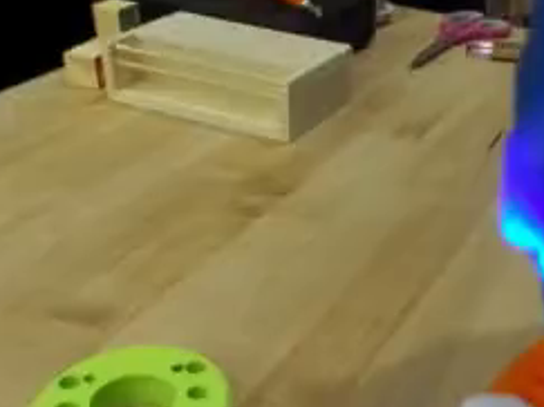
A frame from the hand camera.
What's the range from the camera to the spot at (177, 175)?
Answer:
637 mm
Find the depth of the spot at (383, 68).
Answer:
844 mm
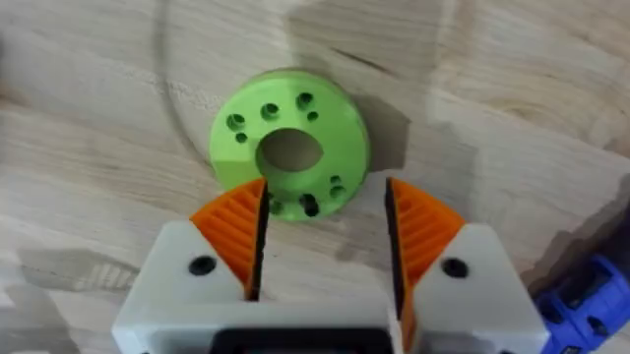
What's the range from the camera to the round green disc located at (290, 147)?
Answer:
213 mm
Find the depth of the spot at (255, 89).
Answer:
178 mm
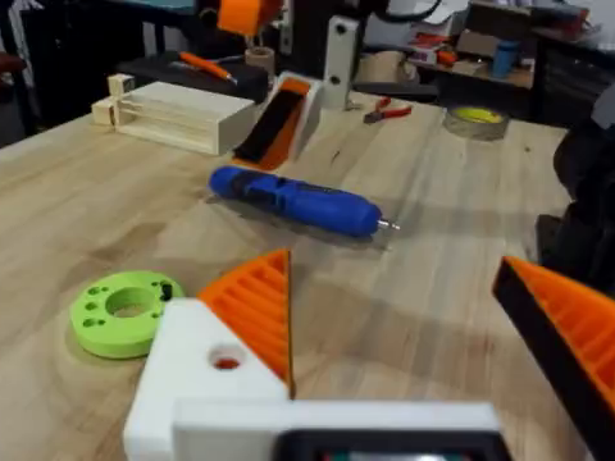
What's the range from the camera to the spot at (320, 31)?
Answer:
320 mm
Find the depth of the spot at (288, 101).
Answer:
335 mm
